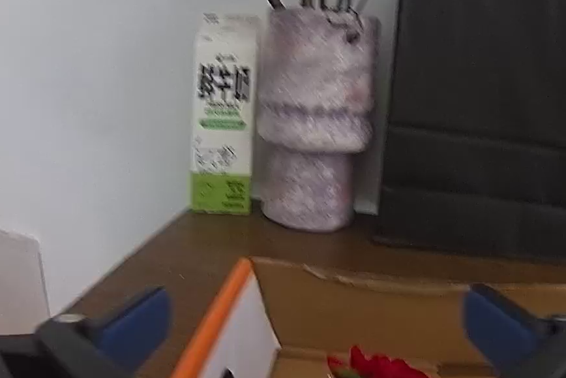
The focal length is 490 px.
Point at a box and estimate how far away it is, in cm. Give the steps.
Position in the image: (225, 40)
Opposite edges: (219, 212), (228, 16)
Apparent size = √((228 - 219)² + (212 - 16)²) = 196 px
Physical size ≈ 23.2 cm
Depth = focal length · physical size / apparent size = 490 · 23.2 / 196 = 58.0 cm
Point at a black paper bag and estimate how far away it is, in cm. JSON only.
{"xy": [508, 52], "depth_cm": 47.1}
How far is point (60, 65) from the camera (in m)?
0.678
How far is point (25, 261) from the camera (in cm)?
78.2
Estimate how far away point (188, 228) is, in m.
0.522
